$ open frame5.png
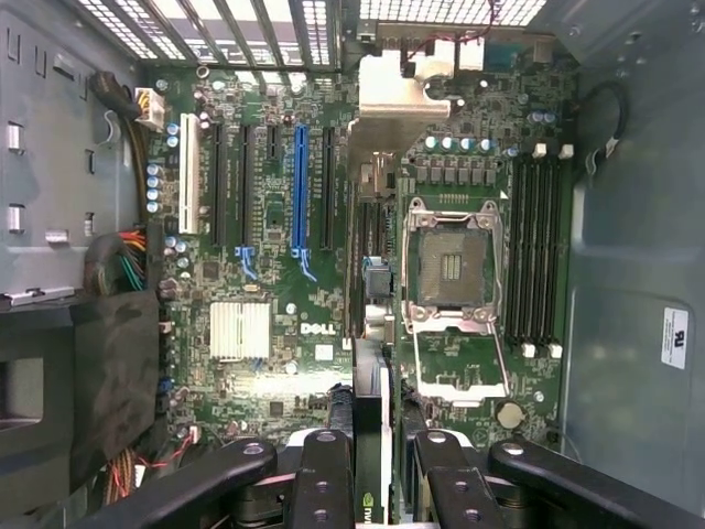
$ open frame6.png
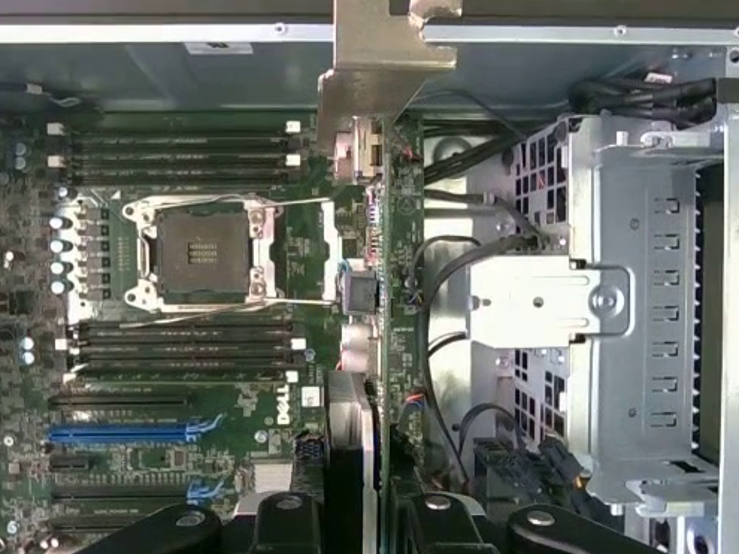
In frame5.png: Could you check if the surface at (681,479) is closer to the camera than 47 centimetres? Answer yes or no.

Yes.

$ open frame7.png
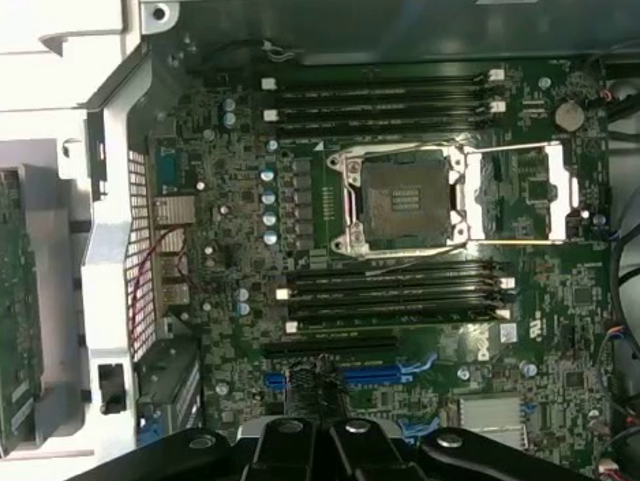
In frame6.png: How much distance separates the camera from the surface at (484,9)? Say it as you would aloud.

Twenty-four centimetres.

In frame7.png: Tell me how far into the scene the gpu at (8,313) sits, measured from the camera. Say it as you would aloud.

Thirty centimetres.

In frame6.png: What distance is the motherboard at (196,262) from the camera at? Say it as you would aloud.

Thirty-seven centimetres.

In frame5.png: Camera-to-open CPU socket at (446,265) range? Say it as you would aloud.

Thirty-three centimetres.

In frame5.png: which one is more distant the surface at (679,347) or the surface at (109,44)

The surface at (109,44).

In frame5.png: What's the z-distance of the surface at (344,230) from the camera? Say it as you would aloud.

Thirty-three centimetres.

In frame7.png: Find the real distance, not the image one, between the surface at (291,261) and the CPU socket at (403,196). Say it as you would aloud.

Nine centimetres.

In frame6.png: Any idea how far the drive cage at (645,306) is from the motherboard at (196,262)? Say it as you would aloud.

Twenty-six centimetres.

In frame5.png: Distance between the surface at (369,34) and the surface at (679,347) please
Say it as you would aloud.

Twenty-seven centimetres.

